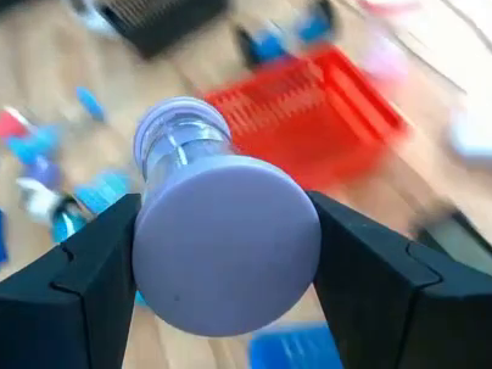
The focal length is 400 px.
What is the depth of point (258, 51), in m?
0.41
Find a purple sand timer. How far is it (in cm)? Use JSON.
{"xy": [227, 228], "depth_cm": 8.7}
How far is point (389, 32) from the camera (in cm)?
41.6
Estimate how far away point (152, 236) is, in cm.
8.4
